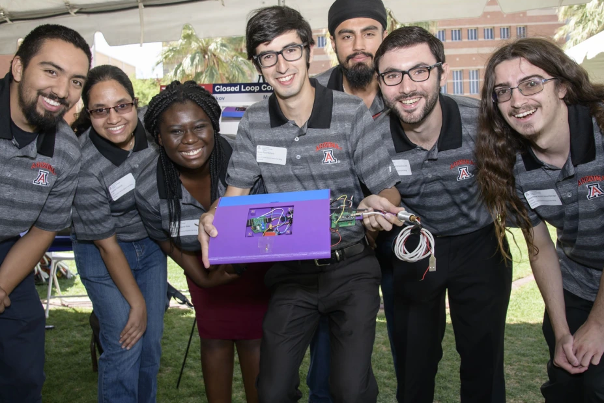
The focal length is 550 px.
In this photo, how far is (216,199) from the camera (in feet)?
10.4

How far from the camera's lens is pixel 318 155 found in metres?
2.83

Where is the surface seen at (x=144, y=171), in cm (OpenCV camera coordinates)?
(-94, -18, 326)

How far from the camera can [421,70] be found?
292 cm

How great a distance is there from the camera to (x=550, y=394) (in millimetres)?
2821

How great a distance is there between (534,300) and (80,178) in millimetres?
5659

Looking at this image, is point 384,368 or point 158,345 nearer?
point 158,345

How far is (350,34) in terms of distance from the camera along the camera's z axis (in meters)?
3.86

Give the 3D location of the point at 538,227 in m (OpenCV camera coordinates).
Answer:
(1.24, 0.14, 2.88)

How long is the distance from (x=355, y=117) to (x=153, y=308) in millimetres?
1827

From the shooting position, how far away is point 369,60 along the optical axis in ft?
12.3

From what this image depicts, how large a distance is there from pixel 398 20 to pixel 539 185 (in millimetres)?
3122

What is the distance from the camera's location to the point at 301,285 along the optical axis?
283 centimetres

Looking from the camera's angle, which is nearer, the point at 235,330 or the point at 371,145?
the point at 371,145

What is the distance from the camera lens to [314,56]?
47020 mm

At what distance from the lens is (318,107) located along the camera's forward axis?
2860mm

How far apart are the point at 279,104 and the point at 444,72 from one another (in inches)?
38.1

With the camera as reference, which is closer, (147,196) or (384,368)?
(147,196)

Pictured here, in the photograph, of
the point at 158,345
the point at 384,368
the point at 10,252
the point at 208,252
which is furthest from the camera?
the point at 384,368

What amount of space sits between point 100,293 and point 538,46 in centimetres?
281

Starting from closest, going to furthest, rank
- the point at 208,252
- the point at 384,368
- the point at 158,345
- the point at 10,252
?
the point at 208,252 < the point at 10,252 < the point at 158,345 < the point at 384,368

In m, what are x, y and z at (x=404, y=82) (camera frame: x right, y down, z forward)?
(0.55, -0.63, 2.91)

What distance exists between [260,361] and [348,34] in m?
2.33
